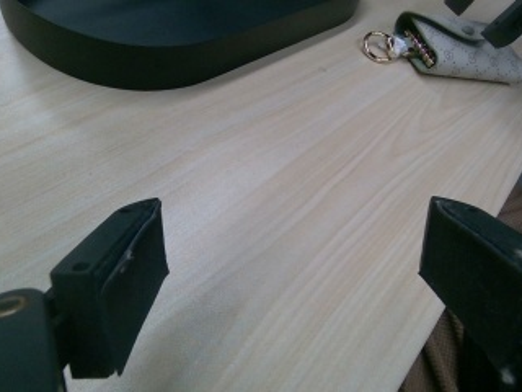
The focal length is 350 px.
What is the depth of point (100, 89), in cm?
19.1
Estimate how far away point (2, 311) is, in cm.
6.2
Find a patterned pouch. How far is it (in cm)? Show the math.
Position in the image: (441, 43)
Endpoints: (366, 37), (514, 53)
Apparent span = sqrt((514 - 366)^2 + (53 - 37)^2) = 149 px
Real span: about 12.9 cm
Depth = focal length * real span / apparent span = 350 * 12.9 / 149 = 30.3 cm
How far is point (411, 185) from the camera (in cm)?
21.2
